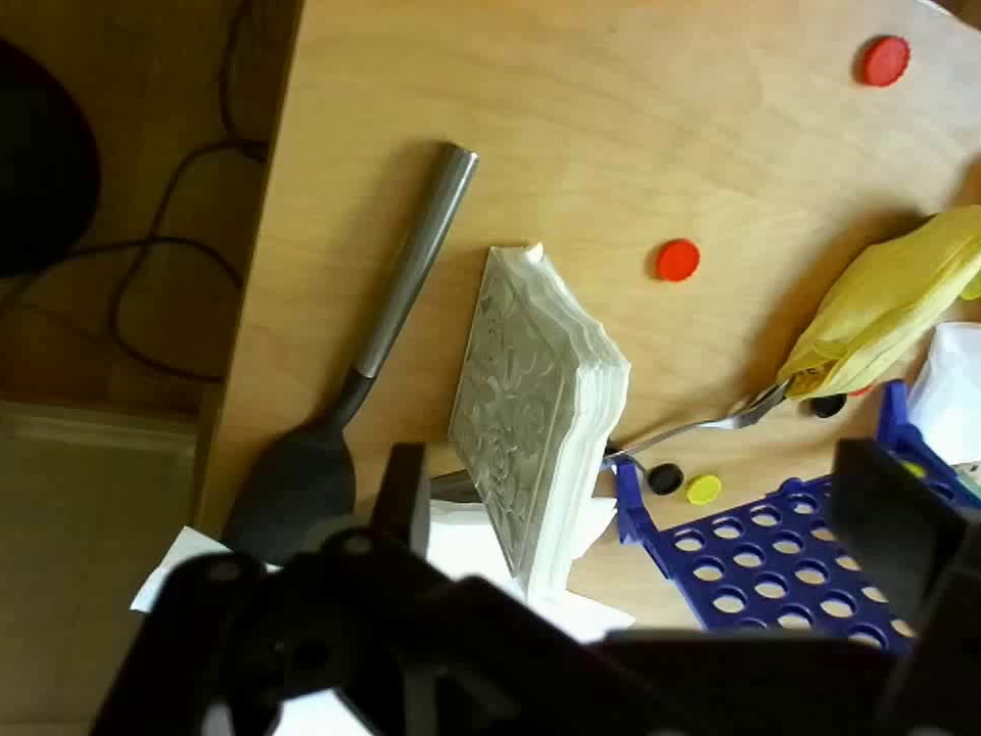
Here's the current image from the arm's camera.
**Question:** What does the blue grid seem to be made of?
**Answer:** Plastic

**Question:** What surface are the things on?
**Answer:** They are on a light wooden tabletop.

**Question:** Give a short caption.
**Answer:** A robot gripper hovers over assorted items, including a dark spatula, small discs and a blue grid.

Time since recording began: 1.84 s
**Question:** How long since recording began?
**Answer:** It has been 1.84 s since recording began.

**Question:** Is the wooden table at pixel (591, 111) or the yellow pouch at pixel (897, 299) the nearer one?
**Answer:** The wooden table.

